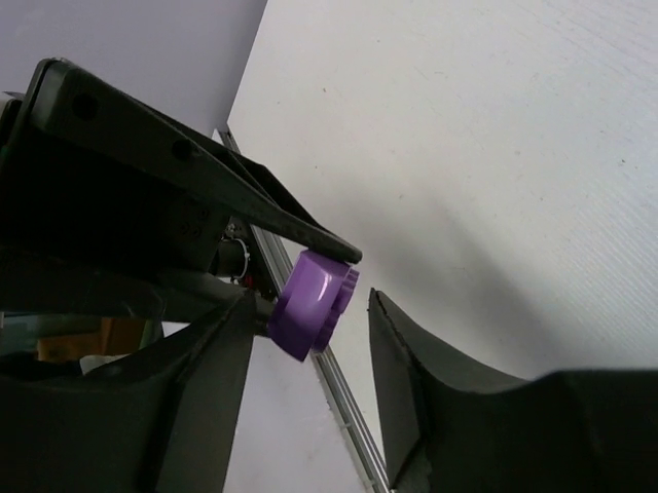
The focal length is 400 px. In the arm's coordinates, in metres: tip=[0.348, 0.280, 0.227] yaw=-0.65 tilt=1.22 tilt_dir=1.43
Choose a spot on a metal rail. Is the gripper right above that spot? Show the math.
Metal rail: pixel (362, 446)
Going straight down, the gripper lands at: (312, 297)
Error right in the picture ≈ -0.224 m, after correcting for the viewing angle (in raw pixels, the point is right of the landing spot)
Error up in the picture ≈ -0.176 m
Picture right, in the arm's axes = (cos(yaw), sin(yaw)) = (cos(-0.65), sin(-0.65)) = (0.796, -0.605)
Picture up, in the arm's axes = (-sin(yaw), cos(yaw)) = (0.605, 0.796)
Move = error right × picture right + error up × picture up = -0.224 × (0.796, -0.605) + (-0.176) × (0.605, 0.796) = (-0.285, -0.005) m
New position = tip + move = (0.348, 0.280) + (-0.285, -0.005) = (0.063, 0.275) m
Distance to move = √((-0.285)² + (-0.005)²) = 0.285 m
Lined up (within 0.02 m)? 0.285 ≥ 0.02, so no
